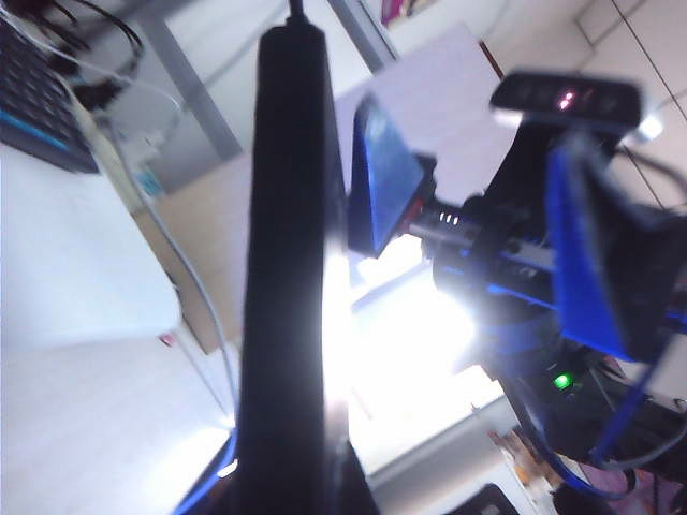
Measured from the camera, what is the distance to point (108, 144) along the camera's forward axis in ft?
2.013

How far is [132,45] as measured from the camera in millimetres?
673

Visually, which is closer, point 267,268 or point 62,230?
point 267,268

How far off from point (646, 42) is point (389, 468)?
2620 millimetres

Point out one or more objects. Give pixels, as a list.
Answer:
- cable (295,10)

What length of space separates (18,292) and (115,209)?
0.636ft

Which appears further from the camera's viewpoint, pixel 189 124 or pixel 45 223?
pixel 189 124

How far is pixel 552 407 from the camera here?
0.945 feet

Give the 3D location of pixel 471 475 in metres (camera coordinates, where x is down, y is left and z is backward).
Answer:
(1.228, -0.673, -2.767)

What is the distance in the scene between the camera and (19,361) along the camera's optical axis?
0.322m

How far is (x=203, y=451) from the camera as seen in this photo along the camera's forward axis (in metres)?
0.480

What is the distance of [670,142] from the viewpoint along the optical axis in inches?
97.73

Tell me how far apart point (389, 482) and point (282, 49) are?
3026 millimetres

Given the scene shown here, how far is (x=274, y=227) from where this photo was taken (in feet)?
0.258

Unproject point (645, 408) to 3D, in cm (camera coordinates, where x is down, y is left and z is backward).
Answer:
(9.4, -18.5, -30.9)

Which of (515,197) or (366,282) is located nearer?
(515,197)

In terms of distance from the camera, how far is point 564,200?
14.8 cm

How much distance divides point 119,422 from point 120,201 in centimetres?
20.5
